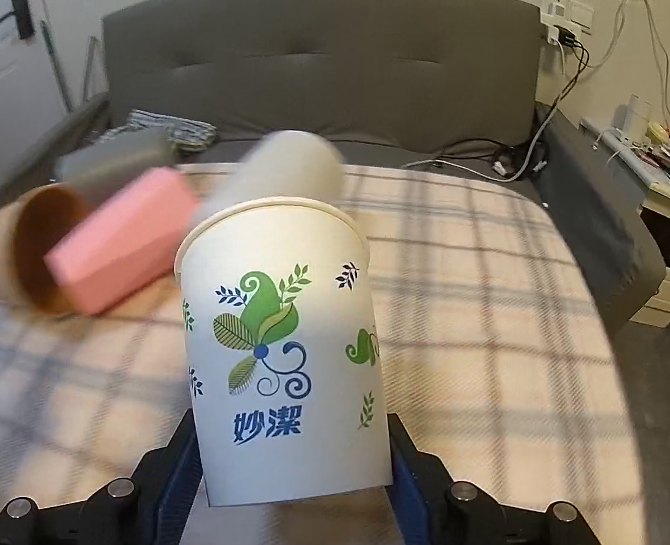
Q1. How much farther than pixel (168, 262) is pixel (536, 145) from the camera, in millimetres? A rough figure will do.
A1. 538 mm

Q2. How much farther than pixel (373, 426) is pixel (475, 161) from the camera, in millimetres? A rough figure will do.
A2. 734 mm

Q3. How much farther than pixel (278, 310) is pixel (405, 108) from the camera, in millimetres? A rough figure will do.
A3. 715 mm

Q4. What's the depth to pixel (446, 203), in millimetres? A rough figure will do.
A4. 303 mm

